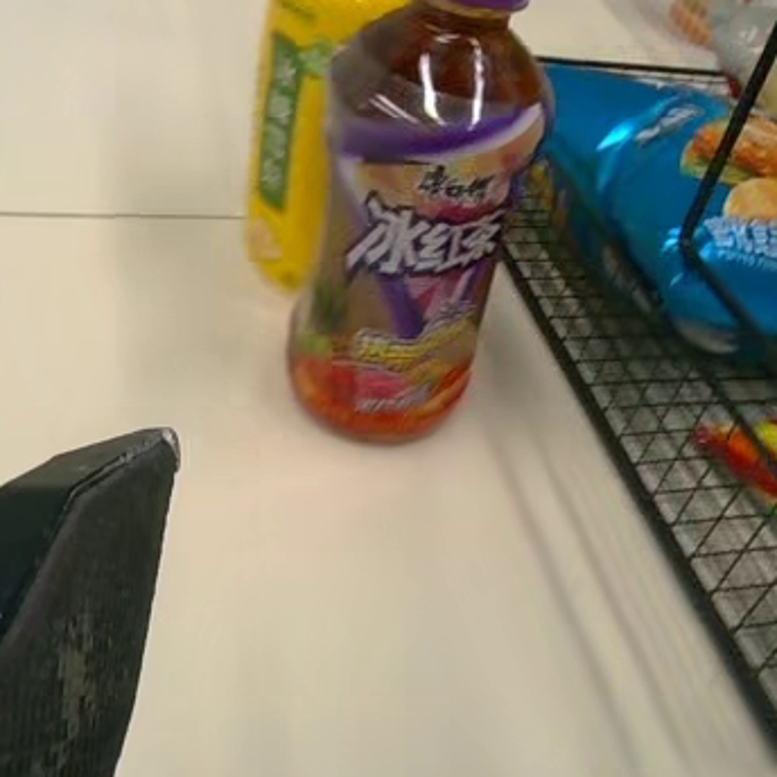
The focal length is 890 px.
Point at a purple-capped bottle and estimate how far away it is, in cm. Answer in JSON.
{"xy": [418, 170], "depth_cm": 21.8}
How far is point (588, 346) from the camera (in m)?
0.340
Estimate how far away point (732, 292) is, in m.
0.262
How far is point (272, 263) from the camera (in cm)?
32.3
